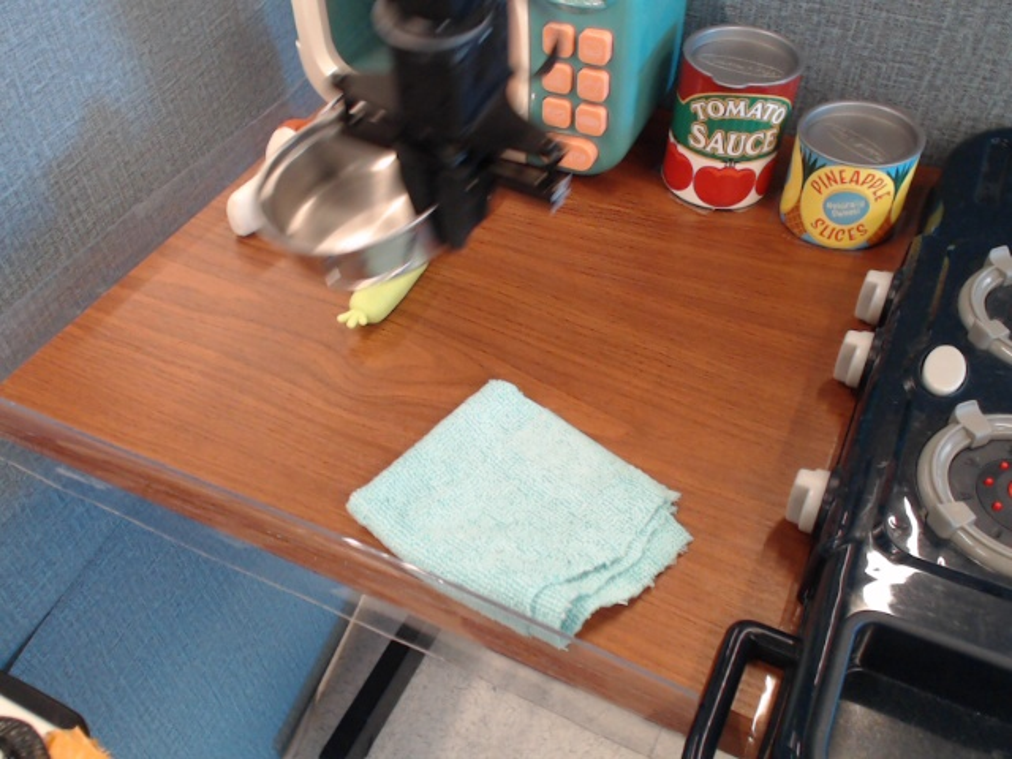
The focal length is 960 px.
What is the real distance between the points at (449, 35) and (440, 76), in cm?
1.9
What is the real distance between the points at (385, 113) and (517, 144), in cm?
5.5
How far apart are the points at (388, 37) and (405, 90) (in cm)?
2.9
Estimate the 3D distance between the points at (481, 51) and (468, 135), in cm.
3.1
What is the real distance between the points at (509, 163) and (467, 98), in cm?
3.5
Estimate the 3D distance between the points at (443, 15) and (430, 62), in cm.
2.2
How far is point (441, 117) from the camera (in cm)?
36.3
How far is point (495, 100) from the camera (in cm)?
38.1
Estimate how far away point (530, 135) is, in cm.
36.9
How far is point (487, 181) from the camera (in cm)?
38.7
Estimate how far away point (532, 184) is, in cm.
37.9
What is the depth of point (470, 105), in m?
0.366
